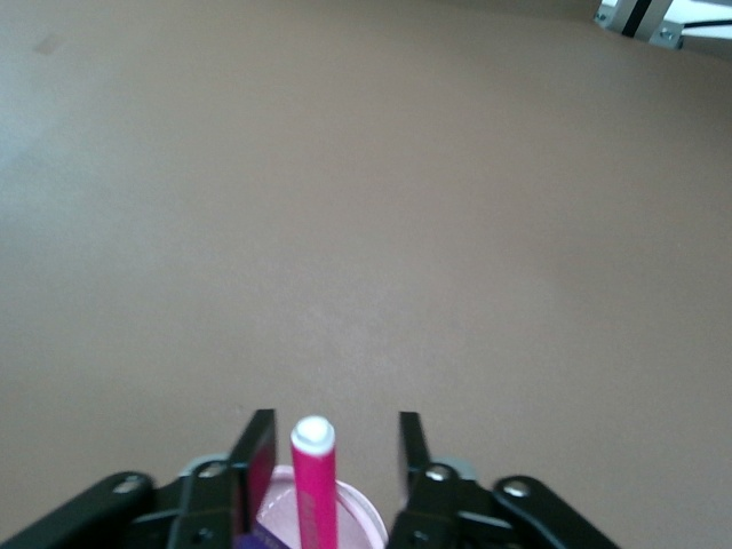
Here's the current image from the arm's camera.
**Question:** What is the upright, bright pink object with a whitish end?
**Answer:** A pen or marker

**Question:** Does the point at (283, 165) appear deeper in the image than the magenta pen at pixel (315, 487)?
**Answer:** yes

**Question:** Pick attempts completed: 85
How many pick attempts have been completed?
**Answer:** 85 attempts

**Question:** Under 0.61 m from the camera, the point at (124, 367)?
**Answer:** yes

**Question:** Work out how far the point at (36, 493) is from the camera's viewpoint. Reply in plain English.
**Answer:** Looking through the camera, the point at (36, 493) is about 0.272 m away.

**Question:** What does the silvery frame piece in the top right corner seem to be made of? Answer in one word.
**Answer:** Metal

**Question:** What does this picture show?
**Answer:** A black two-fingered gripper is over a plain beige-grey surface, with a bright pink pen or marker standing in a pale pink cup between its fingers.

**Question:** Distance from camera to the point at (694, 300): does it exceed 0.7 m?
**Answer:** no

